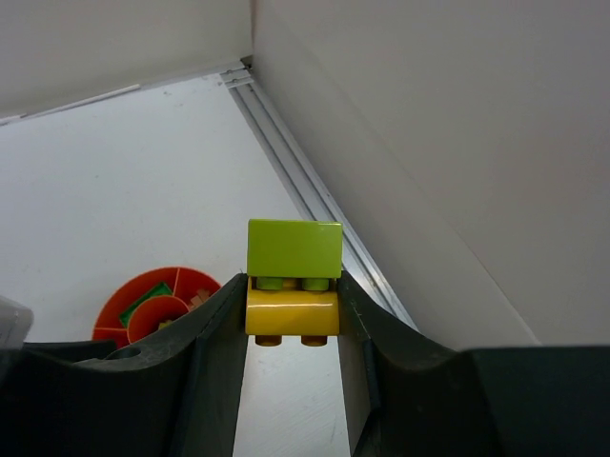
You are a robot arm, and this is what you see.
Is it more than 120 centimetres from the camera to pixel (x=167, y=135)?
No.
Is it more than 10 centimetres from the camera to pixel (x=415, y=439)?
No.
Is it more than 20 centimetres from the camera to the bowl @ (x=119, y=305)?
Yes.
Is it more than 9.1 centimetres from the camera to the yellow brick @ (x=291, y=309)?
Yes.
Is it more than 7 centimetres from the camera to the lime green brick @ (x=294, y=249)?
Yes.
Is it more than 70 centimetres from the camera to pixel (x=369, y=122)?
No.
